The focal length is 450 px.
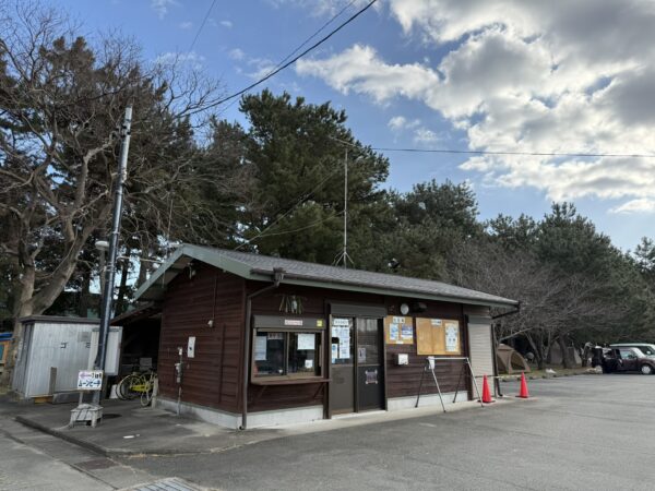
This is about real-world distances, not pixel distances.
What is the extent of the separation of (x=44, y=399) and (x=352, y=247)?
13.5 metres

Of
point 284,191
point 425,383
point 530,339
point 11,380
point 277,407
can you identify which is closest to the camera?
point 277,407

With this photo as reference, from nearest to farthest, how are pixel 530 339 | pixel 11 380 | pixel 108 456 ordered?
1. pixel 108 456
2. pixel 11 380
3. pixel 530 339

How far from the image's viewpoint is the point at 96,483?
203 inches

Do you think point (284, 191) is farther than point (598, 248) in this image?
No

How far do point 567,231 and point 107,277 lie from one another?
27963 mm

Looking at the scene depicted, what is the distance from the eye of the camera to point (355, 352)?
30.9ft

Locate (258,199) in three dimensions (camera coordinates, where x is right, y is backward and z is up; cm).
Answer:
(-327, -2116, 219)

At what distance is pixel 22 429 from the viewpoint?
8711 millimetres

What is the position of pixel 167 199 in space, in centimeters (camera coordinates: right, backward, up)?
(-663, -1862, 192)

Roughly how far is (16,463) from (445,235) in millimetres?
24463

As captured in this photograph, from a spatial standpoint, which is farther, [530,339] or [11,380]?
[530,339]

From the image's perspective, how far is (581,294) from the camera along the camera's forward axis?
2536cm

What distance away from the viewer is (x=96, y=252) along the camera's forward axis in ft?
84.5

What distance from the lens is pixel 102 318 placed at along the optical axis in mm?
8656

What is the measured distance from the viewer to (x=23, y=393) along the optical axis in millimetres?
12156

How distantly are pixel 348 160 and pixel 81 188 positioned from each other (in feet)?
43.9

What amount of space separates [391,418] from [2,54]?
16481 millimetres

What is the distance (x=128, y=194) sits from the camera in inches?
680

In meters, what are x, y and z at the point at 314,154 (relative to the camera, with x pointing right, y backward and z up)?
(-0.68, -24.44, 4.96)

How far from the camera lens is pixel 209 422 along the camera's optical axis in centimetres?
841

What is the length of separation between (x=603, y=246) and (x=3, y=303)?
3519cm

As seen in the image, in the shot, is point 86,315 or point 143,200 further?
point 86,315
